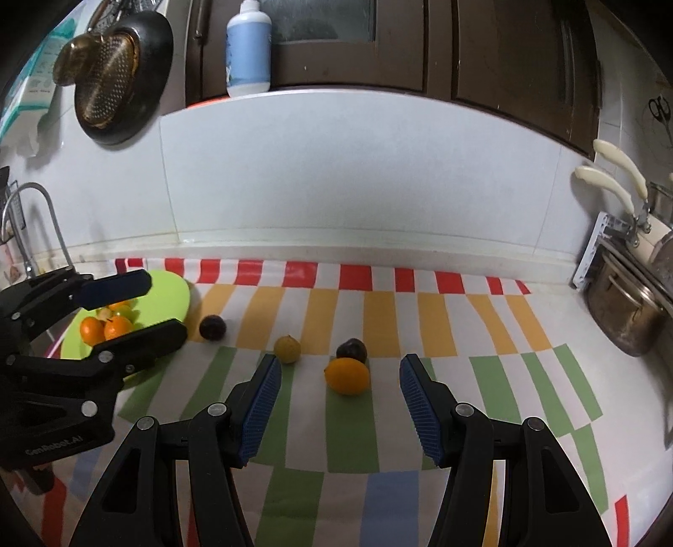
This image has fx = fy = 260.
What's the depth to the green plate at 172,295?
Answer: ~11.3 in.
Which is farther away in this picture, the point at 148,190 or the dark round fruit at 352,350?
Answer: The point at 148,190.
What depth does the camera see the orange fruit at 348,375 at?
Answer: ~7.8 in.
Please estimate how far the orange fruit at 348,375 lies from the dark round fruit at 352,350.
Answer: ~1.3 in.
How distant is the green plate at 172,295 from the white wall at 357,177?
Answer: ~11.1 in.
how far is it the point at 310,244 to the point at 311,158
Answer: ~4.5 in.
